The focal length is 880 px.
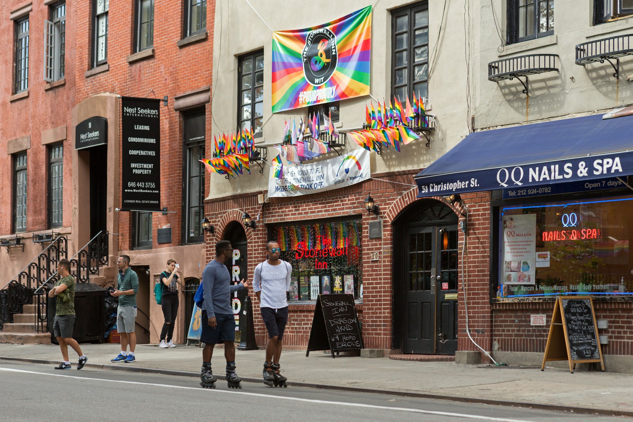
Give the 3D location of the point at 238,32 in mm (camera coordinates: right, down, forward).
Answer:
(-1640, -3719, 18375)

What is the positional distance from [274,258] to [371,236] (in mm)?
4286

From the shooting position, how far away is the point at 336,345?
578 inches

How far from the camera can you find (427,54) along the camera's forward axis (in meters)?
14.6

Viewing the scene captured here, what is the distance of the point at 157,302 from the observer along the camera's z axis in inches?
722

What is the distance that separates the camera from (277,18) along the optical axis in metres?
17.4

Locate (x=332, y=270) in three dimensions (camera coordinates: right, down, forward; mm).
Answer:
(293, 1104, 16312)

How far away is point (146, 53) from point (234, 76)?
3.39 m

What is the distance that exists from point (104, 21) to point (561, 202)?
14.3 m

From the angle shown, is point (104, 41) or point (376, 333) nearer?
point (376, 333)

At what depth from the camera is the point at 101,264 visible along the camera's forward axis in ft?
70.8

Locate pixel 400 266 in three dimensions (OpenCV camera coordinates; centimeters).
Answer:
(142, 95, 1492)

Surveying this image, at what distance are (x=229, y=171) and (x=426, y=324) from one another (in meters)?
5.77

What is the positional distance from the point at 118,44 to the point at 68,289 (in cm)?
998

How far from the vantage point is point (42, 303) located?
20.5 metres

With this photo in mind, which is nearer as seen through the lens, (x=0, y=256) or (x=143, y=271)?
(x=143, y=271)

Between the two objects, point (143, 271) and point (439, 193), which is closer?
point (439, 193)

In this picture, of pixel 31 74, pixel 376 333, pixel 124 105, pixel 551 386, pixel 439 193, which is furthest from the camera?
pixel 31 74

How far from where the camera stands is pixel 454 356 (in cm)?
1398

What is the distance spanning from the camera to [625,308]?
11664mm

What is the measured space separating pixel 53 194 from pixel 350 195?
1162cm

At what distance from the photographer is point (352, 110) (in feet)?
51.4

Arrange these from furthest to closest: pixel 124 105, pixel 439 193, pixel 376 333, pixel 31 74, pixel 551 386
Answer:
1. pixel 31 74
2. pixel 124 105
3. pixel 376 333
4. pixel 439 193
5. pixel 551 386
